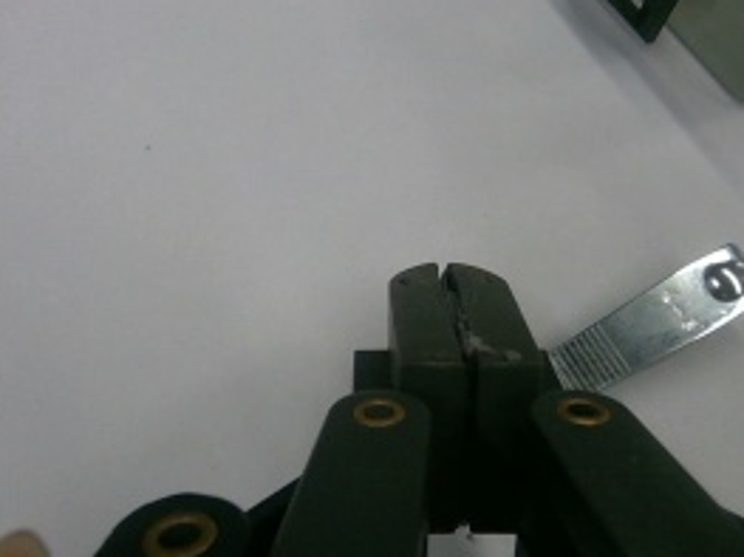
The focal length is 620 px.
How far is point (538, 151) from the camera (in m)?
0.133
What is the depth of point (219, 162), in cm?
13.2
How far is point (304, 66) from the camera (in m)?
0.141
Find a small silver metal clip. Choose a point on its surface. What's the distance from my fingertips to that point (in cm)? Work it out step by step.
Where the fingertips would meet: pixel (446, 366), depth ≈ 11.2 cm
Small silver metal clip: pixel (714, 289), depth ≈ 11.6 cm
Forward = object depth - fingertip depth = 11.6 - 11.2 = 0.4 cm
Right of the fingertips ≈ 5.1 cm
Down from the fingertips ≈ -1.4 cm
Total distance = √(forward² + right² + down²) = √(0.4² + 5.1² + (-1.4)²) = 5.3 cm
